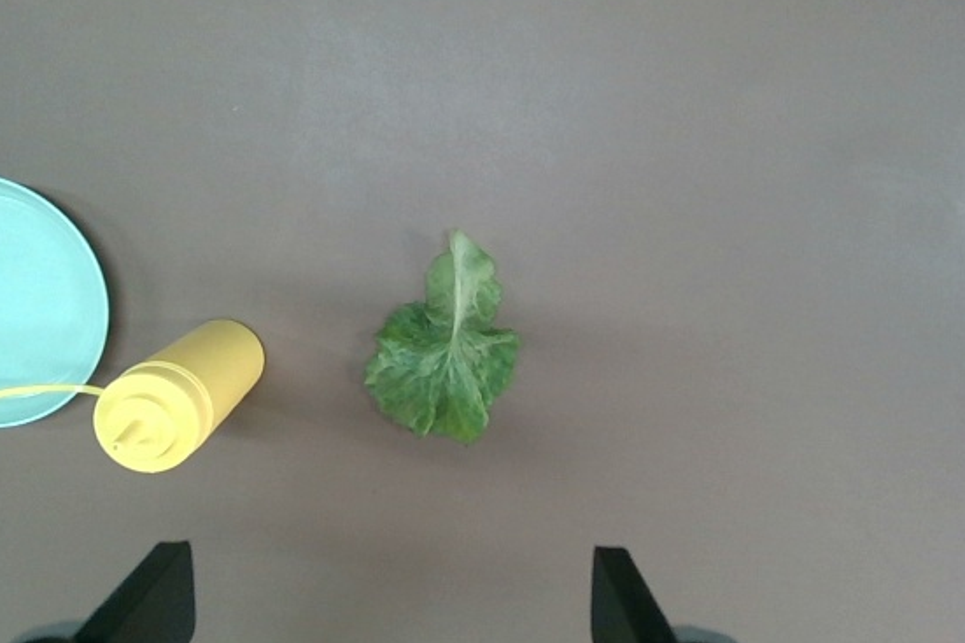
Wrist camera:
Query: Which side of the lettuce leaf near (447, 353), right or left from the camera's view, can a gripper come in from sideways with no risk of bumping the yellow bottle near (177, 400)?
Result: right
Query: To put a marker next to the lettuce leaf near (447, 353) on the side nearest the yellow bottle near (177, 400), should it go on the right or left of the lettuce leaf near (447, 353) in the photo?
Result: left
